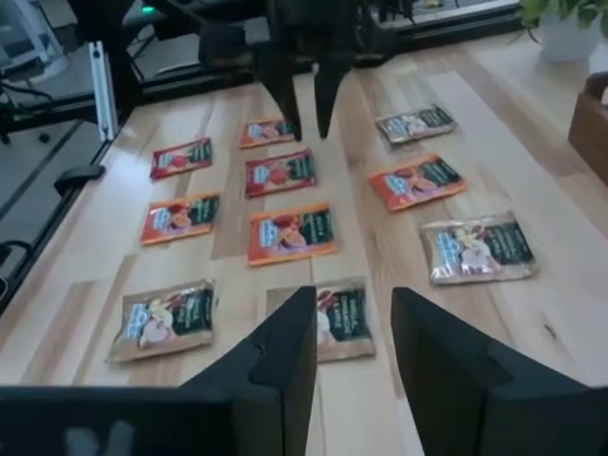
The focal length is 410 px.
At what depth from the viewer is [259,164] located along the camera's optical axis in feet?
1.54

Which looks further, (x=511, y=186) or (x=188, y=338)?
(x=511, y=186)

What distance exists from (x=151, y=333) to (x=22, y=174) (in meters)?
2.88

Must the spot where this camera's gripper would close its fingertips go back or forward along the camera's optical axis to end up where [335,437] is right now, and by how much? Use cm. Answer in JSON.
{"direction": "forward", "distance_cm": 12.1}

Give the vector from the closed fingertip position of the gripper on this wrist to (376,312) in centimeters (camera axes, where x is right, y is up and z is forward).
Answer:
(3.8, -4.0, 17.9)

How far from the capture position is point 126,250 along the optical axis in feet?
1.30

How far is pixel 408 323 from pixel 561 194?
322 mm

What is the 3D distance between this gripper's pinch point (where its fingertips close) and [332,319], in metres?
0.18

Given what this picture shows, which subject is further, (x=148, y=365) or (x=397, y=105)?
(x=397, y=105)

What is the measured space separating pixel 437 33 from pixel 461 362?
2.238 feet

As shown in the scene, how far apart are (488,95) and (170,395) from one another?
543mm

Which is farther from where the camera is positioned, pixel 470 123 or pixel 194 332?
pixel 470 123

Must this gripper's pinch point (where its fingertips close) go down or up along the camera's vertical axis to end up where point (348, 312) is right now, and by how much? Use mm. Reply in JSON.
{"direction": "down", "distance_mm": 40}

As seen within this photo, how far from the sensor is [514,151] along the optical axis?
399 mm

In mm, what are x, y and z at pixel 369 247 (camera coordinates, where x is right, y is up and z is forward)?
(54, -16, 337)

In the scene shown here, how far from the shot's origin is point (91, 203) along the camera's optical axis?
473 mm

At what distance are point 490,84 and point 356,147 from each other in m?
0.21

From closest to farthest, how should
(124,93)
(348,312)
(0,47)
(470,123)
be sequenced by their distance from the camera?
(348,312) < (470,123) < (124,93) < (0,47)

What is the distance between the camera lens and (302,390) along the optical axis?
0.245 feet

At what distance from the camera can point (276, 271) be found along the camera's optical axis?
33.5 cm

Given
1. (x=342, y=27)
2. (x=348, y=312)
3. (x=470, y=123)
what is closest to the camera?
(x=348, y=312)

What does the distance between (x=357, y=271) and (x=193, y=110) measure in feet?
1.40

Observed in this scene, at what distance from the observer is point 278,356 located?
0.222 ft

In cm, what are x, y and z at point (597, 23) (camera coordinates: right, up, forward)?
(34.8, 24.3, 47.4)

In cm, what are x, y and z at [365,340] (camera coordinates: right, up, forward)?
(4.0, -7.3, 26.8)

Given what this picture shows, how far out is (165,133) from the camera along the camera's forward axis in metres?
0.58

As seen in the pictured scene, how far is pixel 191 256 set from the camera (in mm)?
371
